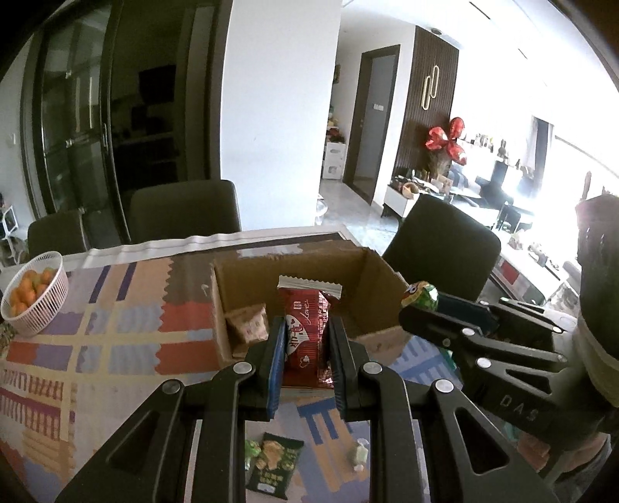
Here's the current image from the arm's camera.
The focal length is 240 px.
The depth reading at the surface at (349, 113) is 2.954 meters.
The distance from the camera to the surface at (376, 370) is 0.075 meters.
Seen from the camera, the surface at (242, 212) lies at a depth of 1.379 meters.
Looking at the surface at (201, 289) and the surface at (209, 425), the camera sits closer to the surface at (209, 425).
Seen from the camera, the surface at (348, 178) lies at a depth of 3.501 meters.
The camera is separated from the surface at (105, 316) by 0.343 meters.
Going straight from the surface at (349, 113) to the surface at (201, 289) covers 3.475 meters.
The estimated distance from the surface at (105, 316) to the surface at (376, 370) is 0.512 meters.
